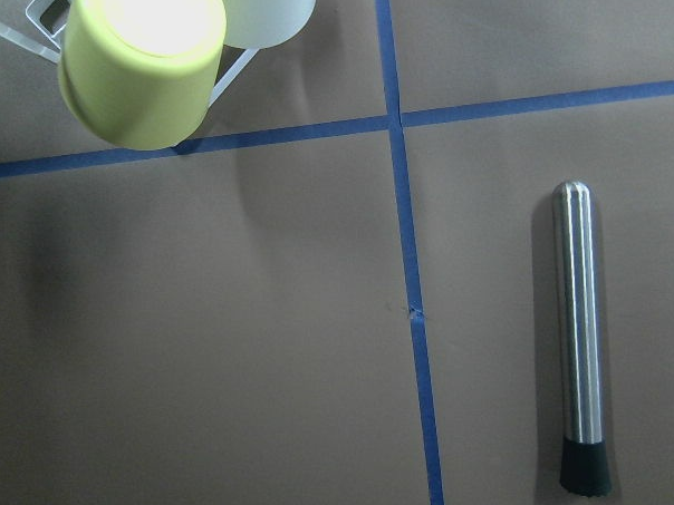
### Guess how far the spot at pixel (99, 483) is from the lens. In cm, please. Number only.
37.6

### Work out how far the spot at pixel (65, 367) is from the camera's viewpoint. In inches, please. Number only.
14.6

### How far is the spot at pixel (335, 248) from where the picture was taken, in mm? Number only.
360

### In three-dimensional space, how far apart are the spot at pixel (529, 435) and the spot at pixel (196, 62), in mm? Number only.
322

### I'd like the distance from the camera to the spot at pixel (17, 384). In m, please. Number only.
0.372

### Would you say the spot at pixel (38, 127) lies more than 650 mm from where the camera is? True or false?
False

